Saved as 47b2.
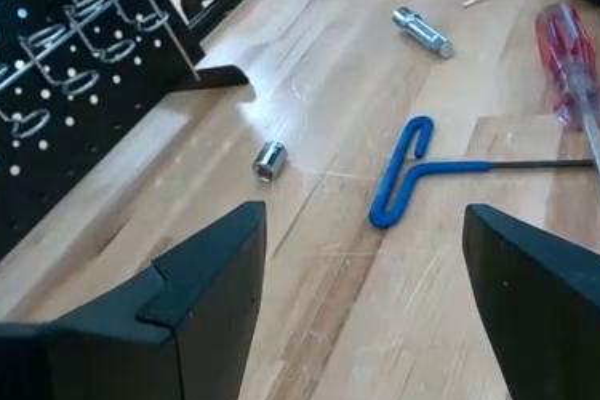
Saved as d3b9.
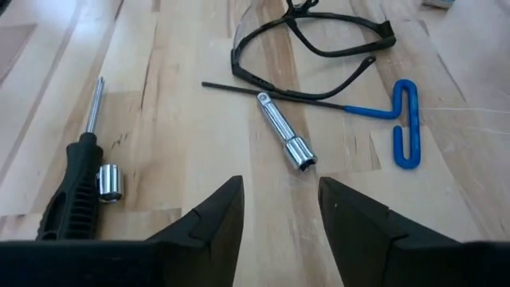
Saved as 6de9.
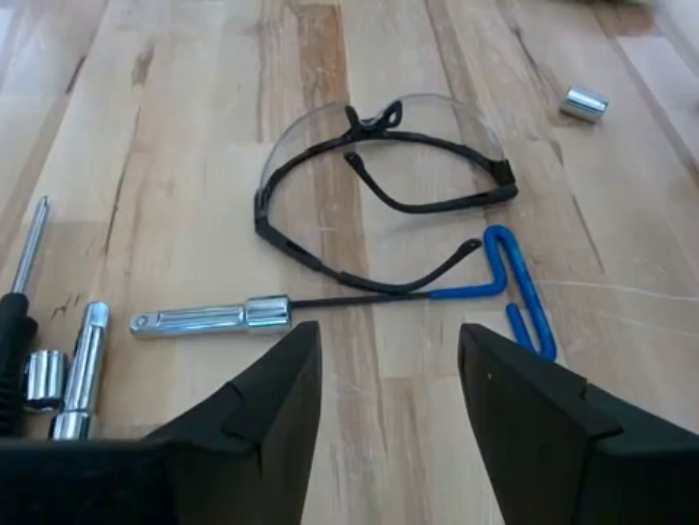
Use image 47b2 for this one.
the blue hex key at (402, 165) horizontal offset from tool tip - Right by 3.4 centimeters.
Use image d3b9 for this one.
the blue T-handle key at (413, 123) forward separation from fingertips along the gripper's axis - 8.4 centimeters.
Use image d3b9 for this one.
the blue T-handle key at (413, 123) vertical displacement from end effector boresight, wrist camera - Up by 0.5 centimeters.
